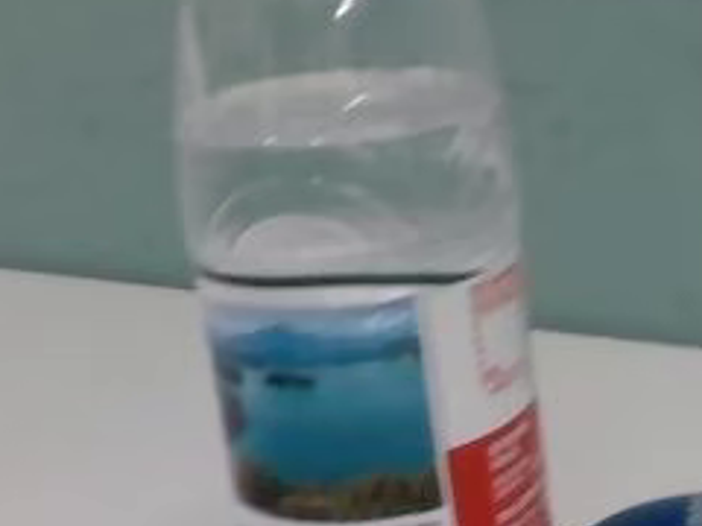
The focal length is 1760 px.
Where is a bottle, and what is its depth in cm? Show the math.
Location: (343, 130)
Edges: (184, 230), (513, 176)
Size in pixels = √((513 - 184)² + (230 - 176)²) = 333 px
Real size ≈ 6.1 cm
Depth = focal length · real size / size in pixels = 1760 · 6.1 / 333 = 32.2 cm
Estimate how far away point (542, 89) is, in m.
0.644
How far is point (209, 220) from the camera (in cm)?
31.7
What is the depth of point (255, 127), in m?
0.308
